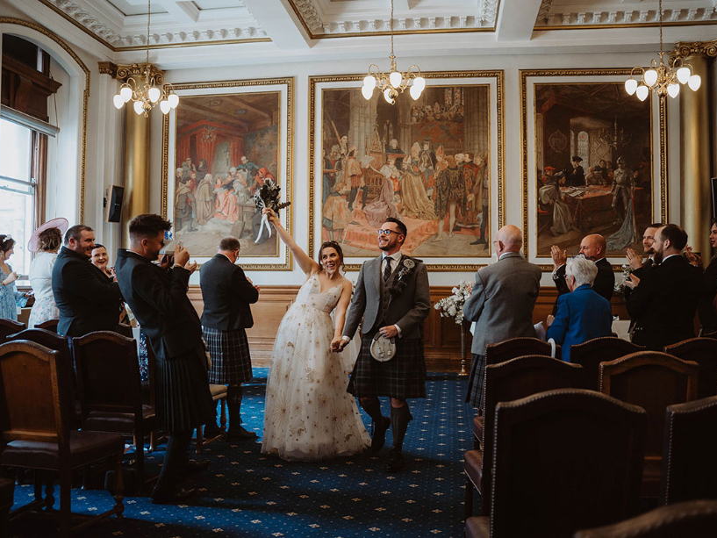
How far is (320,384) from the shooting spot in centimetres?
451

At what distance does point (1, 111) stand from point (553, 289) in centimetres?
827

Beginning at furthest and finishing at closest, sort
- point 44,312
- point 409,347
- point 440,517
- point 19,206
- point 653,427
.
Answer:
point 19,206
point 44,312
point 409,347
point 440,517
point 653,427

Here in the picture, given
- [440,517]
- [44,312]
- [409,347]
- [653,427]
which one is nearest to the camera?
[653,427]

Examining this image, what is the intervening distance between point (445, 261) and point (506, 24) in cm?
358

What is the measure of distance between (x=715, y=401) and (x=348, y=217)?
26.3 ft

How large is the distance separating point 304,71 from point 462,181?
318 centimetres

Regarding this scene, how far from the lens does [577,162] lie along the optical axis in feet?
29.9

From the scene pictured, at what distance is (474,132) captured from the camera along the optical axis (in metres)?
9.29

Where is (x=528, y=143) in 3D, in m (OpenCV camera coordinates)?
(2.68, -1.97, 9.16)

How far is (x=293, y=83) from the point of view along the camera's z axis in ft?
31.6

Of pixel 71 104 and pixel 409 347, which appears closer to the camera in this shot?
pixel 409 347

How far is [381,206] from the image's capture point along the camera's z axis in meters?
9.36

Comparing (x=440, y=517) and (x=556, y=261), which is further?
(x=556, y=261)

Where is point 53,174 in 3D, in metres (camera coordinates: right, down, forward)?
(-4.79, -1.49, 9.20)

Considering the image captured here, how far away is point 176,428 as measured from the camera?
11.3ft

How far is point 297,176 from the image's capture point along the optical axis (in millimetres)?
9614

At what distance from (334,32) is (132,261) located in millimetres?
6886

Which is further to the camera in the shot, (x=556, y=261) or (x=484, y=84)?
(x=484, y=84)

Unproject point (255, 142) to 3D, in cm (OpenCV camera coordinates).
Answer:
(-171, -211, 974)

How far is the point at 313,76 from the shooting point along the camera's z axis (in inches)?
377

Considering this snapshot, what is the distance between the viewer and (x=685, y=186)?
8743mm

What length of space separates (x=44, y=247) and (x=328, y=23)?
17.9 ft
